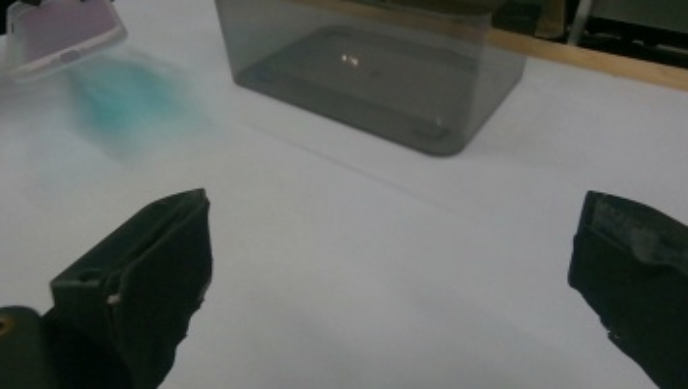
Estimate how far from the lens the spot at pixel x=55, y=339 is. No need to be exact. -> Approx. 6 cm
Under 40 cm from the camera, the spot at pixel x=109, y=162? Yes or no? -> Yes
In terms of distance from the camera, does the spot at pixel x=508, y=319 exceed the spot at pixel x=90, y=100? Yes or no? -> No
Depth estimate for the spot at pixel x=671, y=18, please. No need to be exact. -> Approx. 134 cm
Need the farther of the spot at pixel x=129, y=372 and the spot at pixel x=35, y=102 from the camera. -> The spot at pixel x=35, y=102
Kindly provide the distance between the spot at pixel x=671, y=18 and the spot at pixel x=55, y=339. No need to be exact. -> Approx. 179 cm
